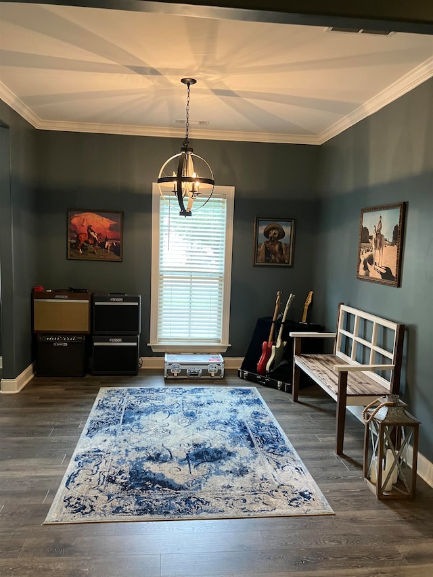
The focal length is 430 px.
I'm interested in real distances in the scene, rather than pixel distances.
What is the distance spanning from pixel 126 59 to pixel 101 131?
75.9 inches

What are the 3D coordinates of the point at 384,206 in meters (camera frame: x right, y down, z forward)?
(1.36, -0.66, 3.44)

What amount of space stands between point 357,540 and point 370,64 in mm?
2939

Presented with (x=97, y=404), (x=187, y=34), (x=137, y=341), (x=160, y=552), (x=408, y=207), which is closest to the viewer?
(x=160, y=552)

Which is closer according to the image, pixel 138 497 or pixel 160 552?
pixel 160 552

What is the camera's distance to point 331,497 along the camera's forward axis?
2596mm

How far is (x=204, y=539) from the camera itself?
86.8 inches

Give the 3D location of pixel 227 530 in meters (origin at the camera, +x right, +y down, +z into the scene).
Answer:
(0.06, 1.30, 2.28)

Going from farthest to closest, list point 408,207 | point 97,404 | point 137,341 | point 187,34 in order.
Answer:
1. point 137,341
2. point 97,404
3. point 408,207
4. point 187,34

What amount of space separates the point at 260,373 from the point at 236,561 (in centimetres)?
268

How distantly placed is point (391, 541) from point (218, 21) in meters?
2.94

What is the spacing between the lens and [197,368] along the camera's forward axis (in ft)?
15.5

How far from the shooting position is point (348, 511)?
8.10ft

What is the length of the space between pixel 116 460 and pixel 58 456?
1.39ft

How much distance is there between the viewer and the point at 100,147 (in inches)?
188

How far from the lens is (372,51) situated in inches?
106

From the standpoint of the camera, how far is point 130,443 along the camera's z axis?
3.17 metres

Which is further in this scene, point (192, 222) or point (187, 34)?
point (192, 222)

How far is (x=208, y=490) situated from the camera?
8.61 feet

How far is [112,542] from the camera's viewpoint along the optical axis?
7.08 ft

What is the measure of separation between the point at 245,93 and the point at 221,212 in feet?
5.36

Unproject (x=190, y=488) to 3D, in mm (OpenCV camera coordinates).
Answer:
(-162, 1238, 2637)

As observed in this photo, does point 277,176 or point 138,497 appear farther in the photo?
point 277,176
